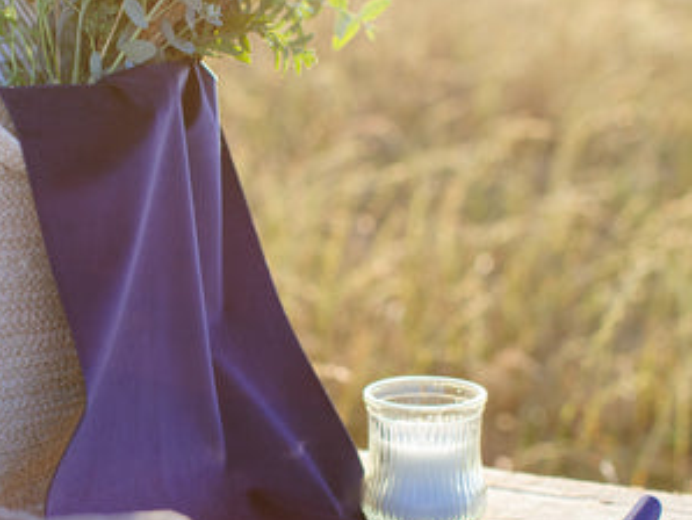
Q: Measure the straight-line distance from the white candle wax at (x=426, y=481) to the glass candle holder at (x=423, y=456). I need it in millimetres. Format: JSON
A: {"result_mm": 15}
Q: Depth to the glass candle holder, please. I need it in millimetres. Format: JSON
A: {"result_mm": 1170}
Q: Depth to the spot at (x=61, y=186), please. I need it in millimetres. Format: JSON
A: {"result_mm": 1115}
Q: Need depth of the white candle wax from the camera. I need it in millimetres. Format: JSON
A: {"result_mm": 1173}
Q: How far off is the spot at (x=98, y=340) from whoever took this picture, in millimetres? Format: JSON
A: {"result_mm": 1112}
